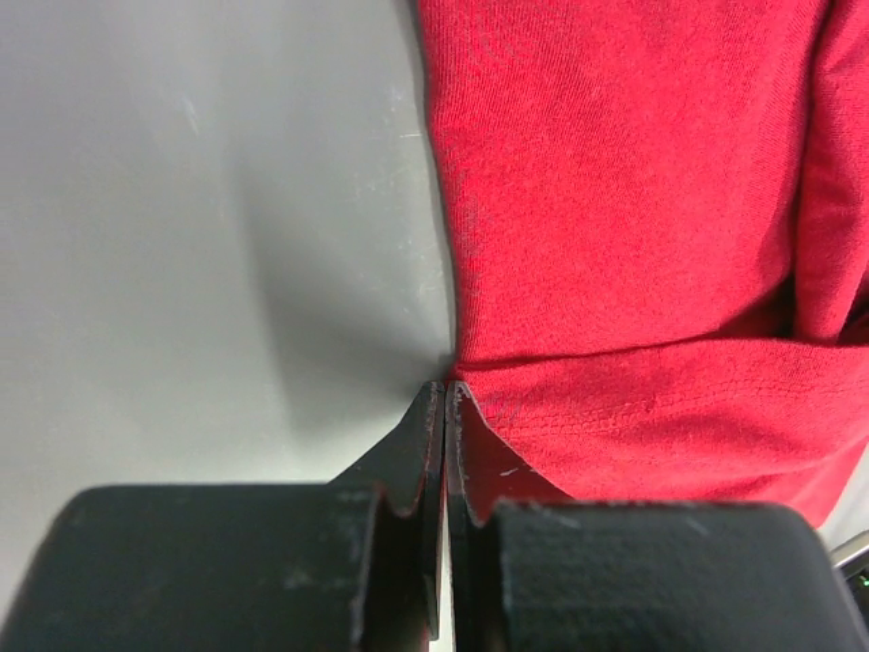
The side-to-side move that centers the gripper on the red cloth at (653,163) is 2 inches right.
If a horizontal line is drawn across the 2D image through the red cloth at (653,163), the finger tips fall below it.
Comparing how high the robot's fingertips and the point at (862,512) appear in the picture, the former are higher.
